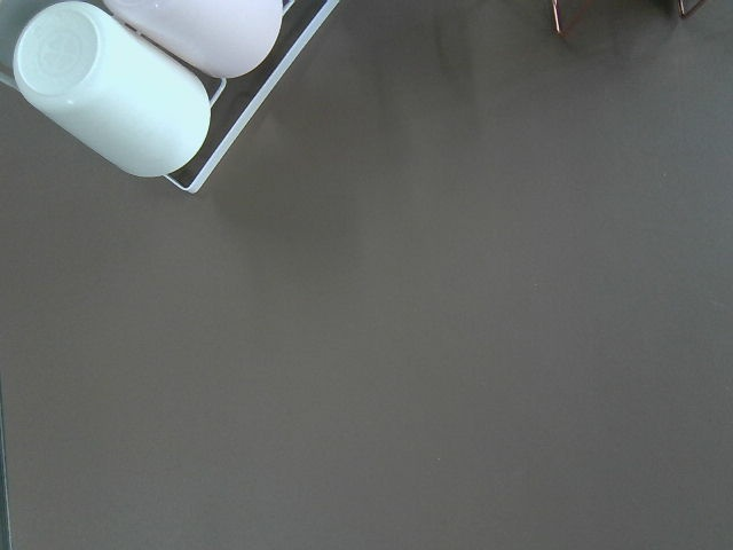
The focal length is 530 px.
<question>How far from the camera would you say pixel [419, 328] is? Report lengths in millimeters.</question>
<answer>around 386 millimeters</answer>
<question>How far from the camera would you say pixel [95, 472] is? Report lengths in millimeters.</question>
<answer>around 403 millimeters</answer>
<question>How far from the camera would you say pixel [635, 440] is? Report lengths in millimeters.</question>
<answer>around 372 millimeters</answer>
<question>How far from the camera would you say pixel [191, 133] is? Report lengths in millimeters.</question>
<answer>around 302 millimeters</answer>
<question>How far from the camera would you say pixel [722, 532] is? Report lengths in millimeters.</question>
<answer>around 364 millimeters</answer>
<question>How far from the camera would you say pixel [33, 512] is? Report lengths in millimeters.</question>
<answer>around 406 millimeters</answer>
